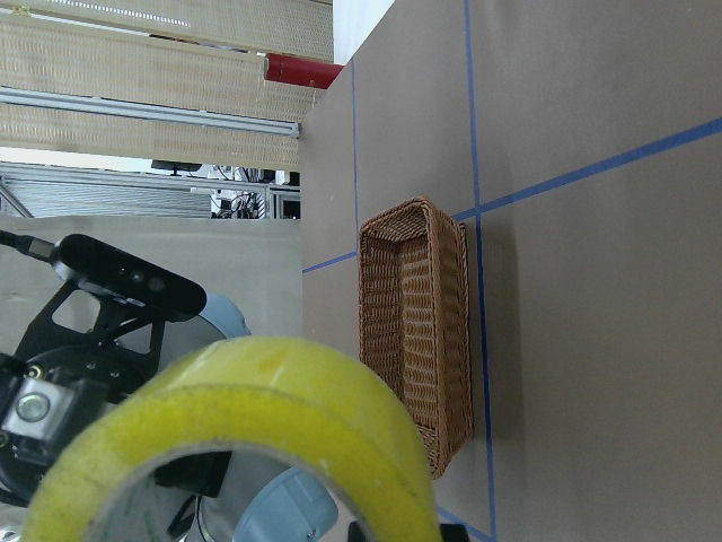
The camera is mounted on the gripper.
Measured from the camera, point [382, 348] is 81 cm away.
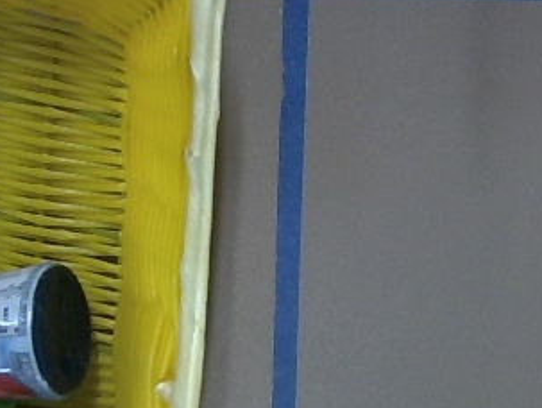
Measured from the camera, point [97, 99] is 32 cm away.
